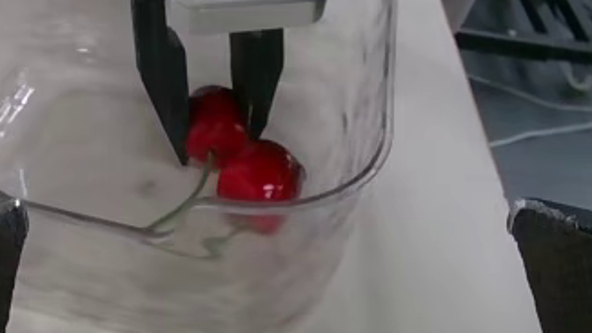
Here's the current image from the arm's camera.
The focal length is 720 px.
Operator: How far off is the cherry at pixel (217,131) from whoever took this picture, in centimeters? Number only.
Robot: 26.6
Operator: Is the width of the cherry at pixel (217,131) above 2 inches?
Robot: No
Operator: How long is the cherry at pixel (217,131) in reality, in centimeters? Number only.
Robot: 3.0
